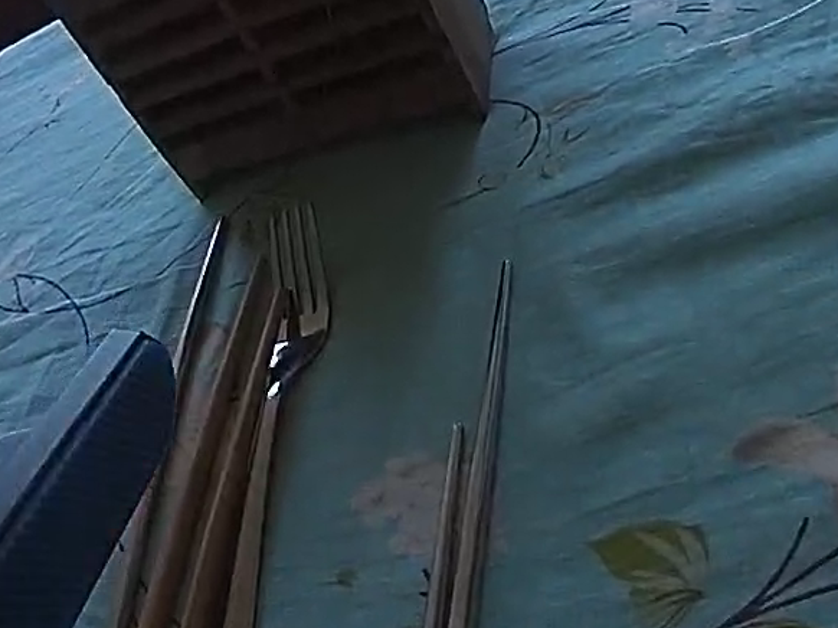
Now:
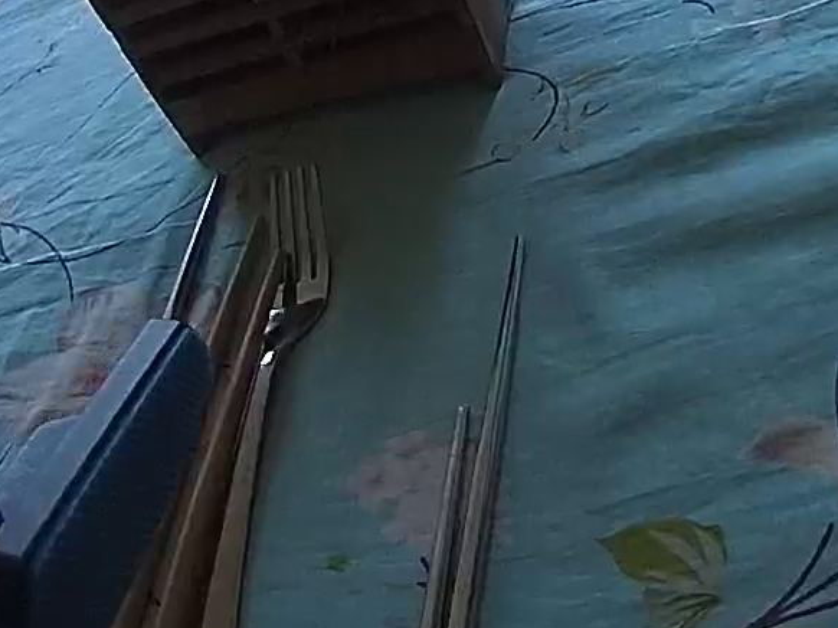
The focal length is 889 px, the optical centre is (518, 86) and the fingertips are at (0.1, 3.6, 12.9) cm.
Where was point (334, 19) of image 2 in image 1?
[324, 62]
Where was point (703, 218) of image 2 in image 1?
[680, 233]
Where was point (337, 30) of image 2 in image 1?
[328, 73]
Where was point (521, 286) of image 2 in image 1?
[509, 307]
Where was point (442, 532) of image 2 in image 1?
[441, 543]
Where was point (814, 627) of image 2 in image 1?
[792, 616]
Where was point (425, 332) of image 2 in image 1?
[421, 356]
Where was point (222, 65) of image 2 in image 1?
[220, 113]
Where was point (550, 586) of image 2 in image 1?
[543, 589]
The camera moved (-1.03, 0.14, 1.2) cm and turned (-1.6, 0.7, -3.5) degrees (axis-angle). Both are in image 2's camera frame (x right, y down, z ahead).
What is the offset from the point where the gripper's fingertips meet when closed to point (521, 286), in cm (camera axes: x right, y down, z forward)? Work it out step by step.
In image 1: (509, 307)
Lens distortion: small
With the camera's turn undone = (509, 307) rotated by (1.6, -0.7, 3.5) degrees = (486, 280)
Parallax in x = 486 - 521 = -35 px
Pixels from centre = 486 - 518 = -32 px
Depth = (focal length * move right - pixels from centre * move ahead) / parallax = (889 * (-1.03) - (-32) * 1.2) / (-35) = (-915.67 - (-38.4)) / (-35) = -877.27 / (-35) = 25.1 cm
Right of the camera = (x - centre x) * depth / focal length = (521 - 518) * 25.1 / 889 = 0.1 cm
Down from the camera = (y - centre y) * depth / focal length = (286 - 86) * 25.1 / 889 = 5.6 cm
Offset = (right, down, depth) - fingertips = (0.1, 5.6, 25.1) - (0.1, 3.6, 12.9) = (0.0, 2.0, 12.2) cm
If I closed now, would that point be between the fingertips? no
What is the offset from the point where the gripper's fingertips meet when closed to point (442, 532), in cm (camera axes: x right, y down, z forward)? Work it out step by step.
In image 1: (441, 543)
Lens distortion: too large to triangulate
Estimated depth: about 18.5 cm
Right of the camera: about -1.7 cm
Down from the camera: about 10.2 cm
Offset = (right, down, depth) - fingertips = (-1.7, 10.2, 18.5) - (0.1, 3.6, 12.9) = (-1.8, 6.6, 5.6) cm
If I closed now, would that point be between the fingertips? no
